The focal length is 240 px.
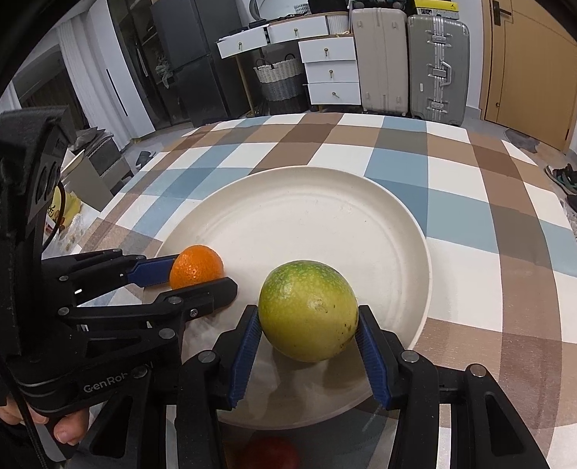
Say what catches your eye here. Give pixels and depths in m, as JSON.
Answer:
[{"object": "green-yellow citrus fruit", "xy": [307, 310], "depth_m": 0.100}]

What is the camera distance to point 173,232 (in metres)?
0.199

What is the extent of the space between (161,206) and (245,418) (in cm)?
29.5

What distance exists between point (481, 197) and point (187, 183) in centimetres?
37.5

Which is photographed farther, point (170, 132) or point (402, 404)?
point (170, 132)

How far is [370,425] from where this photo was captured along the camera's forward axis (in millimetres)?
95

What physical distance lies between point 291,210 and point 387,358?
0.541ft

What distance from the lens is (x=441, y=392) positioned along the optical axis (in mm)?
54

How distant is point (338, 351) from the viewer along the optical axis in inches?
4.03

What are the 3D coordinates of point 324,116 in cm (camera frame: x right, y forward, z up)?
(5.9, 37.7, 20.7)

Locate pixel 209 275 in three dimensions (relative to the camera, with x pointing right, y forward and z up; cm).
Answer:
(-5.4, 15.5, -2.7)

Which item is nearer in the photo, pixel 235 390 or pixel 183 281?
pixel 235 390

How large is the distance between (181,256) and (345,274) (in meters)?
0.116

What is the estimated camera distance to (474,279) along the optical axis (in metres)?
0.135

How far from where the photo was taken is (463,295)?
12.9 cm

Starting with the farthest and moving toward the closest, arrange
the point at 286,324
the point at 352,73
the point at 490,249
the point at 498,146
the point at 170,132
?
the point at 170,132
the point at 352,73
the point at 498,146
the point at 490,249
the point at 286,324

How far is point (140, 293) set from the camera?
0.203 m

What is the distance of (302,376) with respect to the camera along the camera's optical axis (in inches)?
4.69
